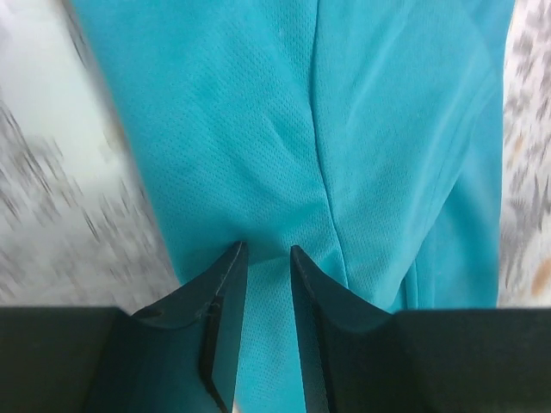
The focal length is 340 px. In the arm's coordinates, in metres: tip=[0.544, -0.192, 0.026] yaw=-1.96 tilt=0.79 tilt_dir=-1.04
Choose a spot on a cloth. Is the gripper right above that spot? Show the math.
Cloth: pixel (331, 128)
Spot straight below the gripper: (262, 247)
Gap right in the picture ≈ 0.037 m
Gap up in the picture ≈ 0.052 m
Picture right, in the arm's axes = (cos(yaw), sin(yaw)) = (cos(-1.96), sin(-1.96)) = (-0.379, -0.925)
Picture up, in the arm's axes = (-sin(yaw), cos(yaw)) = (0.925, -0.379)
Move = gap right * picture right + gap up * picture up = 0.037 * (-0.379, -0.925) + 0.052 * (0.925, -0.379) = (0.034, -0.054) m
New position = tip + move = (0.544, -0.192) + (0.034, -0.054) = (0.578, -0.246) m
Length of the move = sqrt(0.034^2 + (-0.054)^2) = 0.064 m
Lined up (within 0.02 m)? 0.064 >= 0.02, so no
